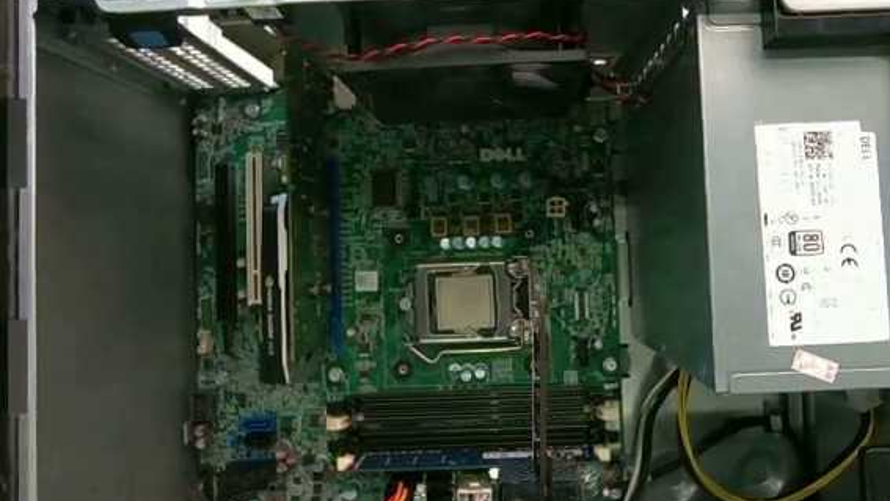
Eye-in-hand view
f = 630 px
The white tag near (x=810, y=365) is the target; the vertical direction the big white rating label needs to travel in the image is down.
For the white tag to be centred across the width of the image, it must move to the left.
